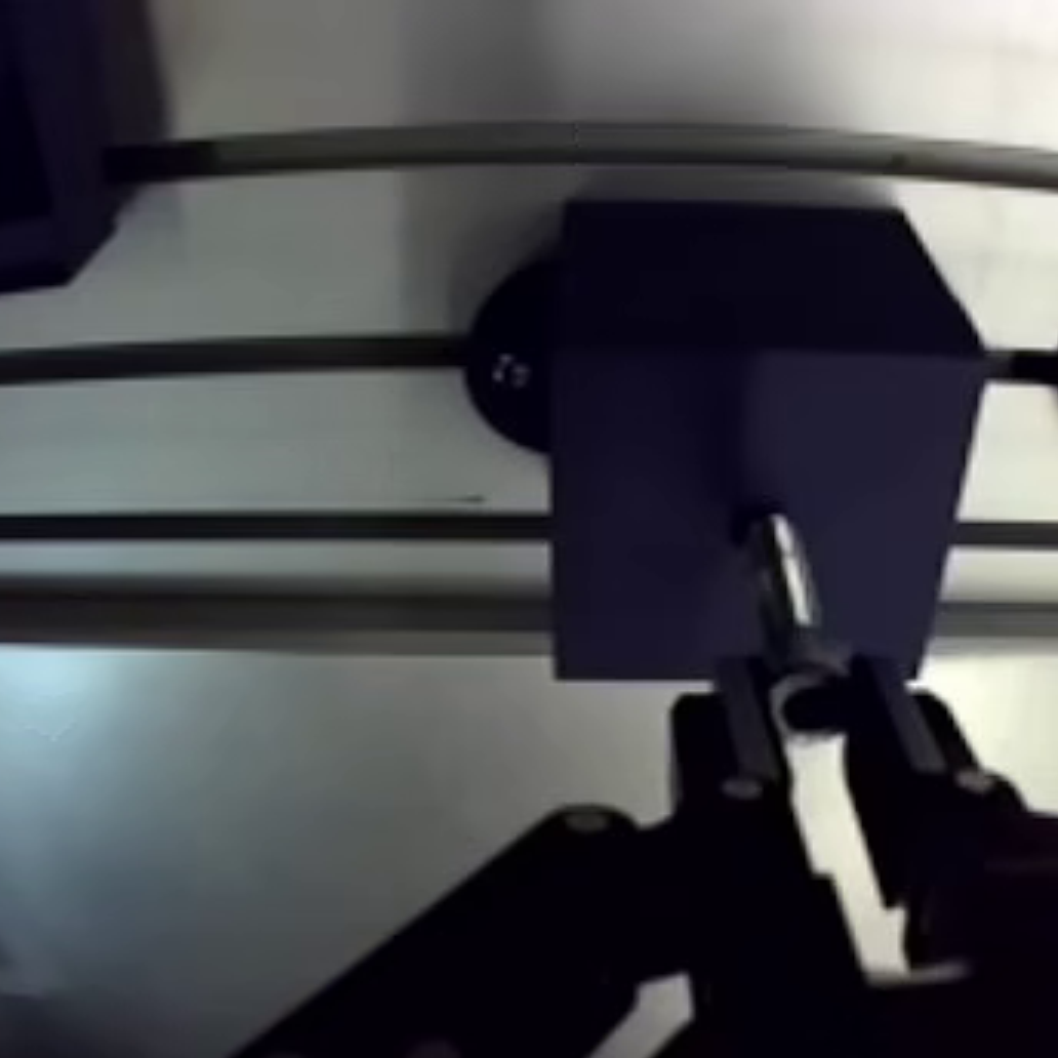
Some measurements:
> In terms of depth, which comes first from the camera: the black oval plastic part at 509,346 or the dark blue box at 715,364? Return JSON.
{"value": "dark blue box"}
